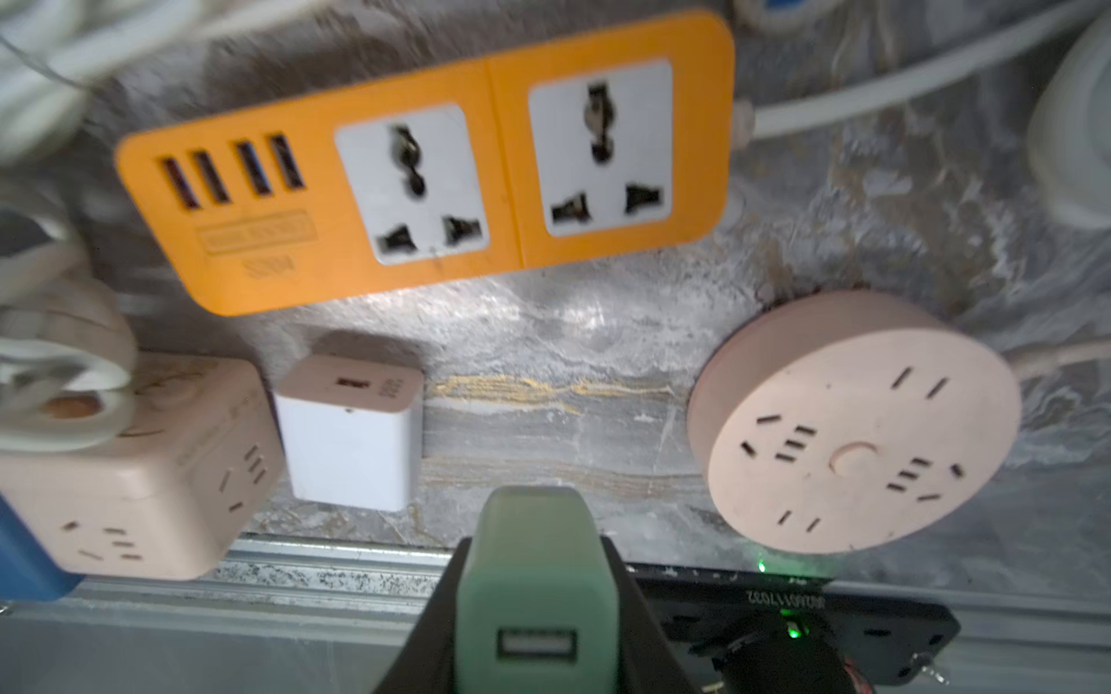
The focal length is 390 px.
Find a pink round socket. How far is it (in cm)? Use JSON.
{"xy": [854, 432], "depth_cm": 13.5}
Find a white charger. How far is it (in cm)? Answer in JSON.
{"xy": [350, 445], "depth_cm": 14.9}
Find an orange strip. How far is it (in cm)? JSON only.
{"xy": [433, 162], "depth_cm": 10.5}
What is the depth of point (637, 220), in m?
0.11
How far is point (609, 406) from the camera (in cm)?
17.0
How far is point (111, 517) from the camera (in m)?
0.13
